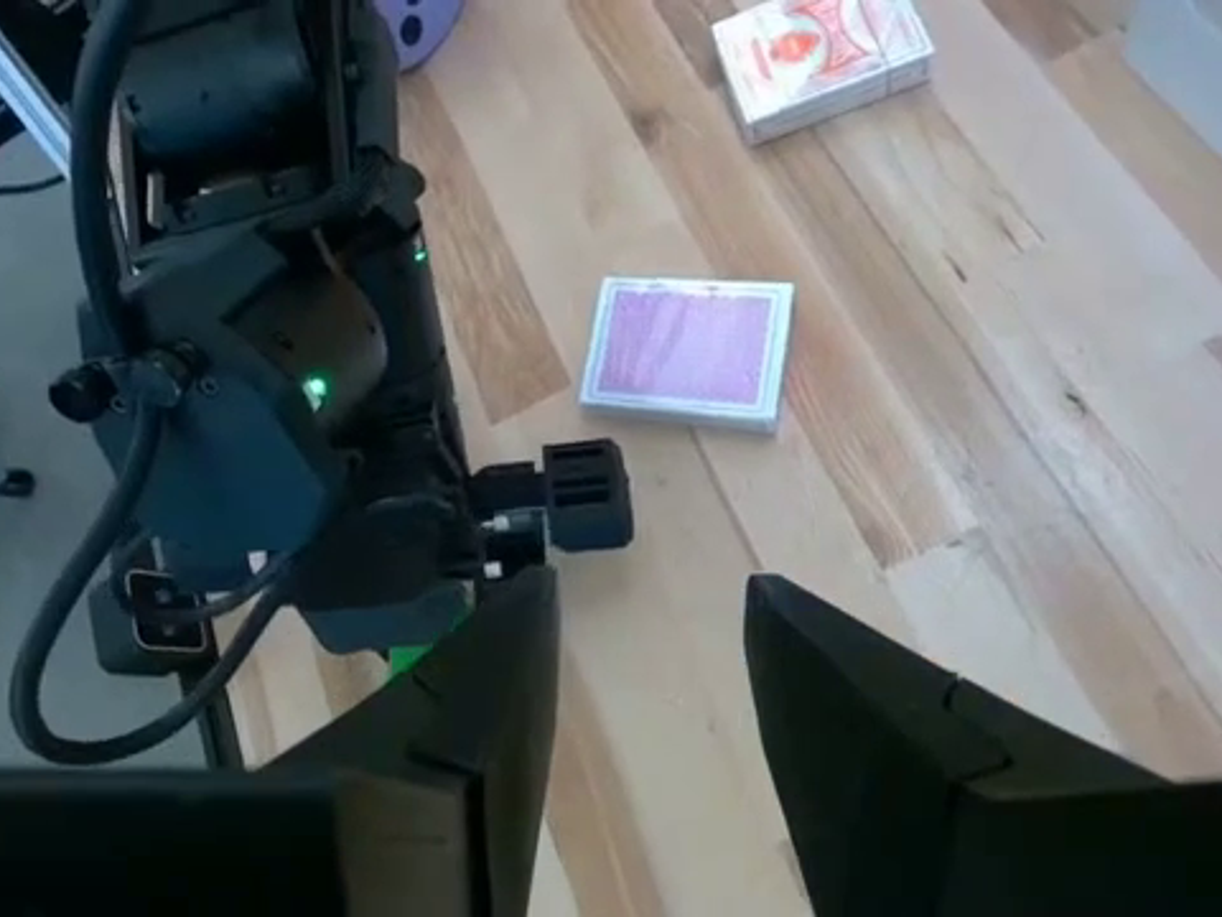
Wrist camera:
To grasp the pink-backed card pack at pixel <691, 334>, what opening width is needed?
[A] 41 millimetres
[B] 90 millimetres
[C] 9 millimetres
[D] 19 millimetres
[B]
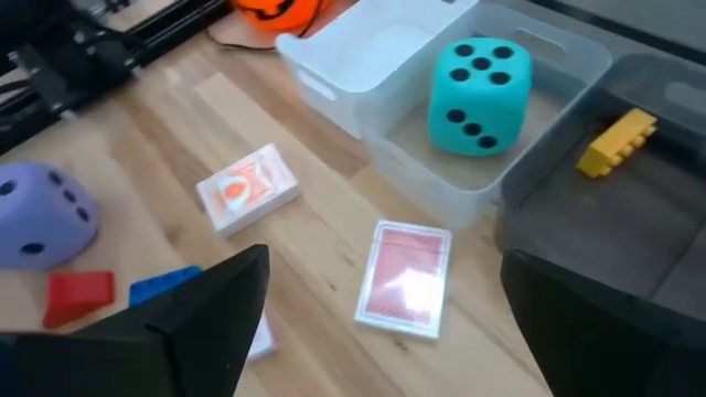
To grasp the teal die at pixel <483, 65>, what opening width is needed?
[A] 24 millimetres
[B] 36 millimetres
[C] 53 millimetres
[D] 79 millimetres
[D]
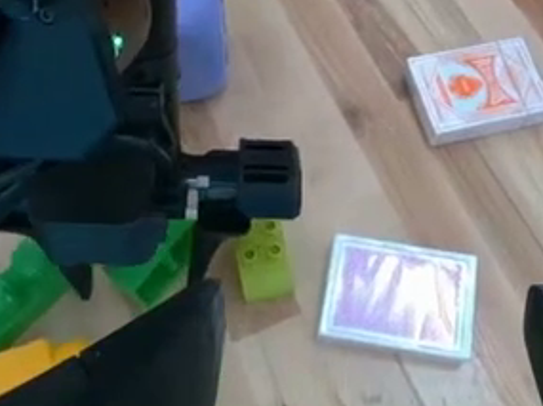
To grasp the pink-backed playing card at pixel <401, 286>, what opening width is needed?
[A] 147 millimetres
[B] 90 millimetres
[B]
